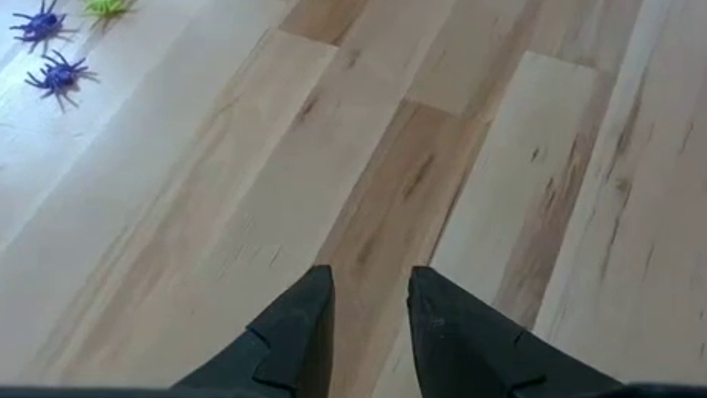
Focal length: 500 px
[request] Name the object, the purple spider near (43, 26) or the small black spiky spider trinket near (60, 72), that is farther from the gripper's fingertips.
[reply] the purple spider
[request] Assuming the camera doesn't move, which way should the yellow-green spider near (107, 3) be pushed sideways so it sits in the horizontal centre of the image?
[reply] right
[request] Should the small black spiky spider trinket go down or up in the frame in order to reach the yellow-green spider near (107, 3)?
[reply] up
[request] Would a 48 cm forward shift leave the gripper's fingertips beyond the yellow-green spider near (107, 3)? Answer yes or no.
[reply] yes
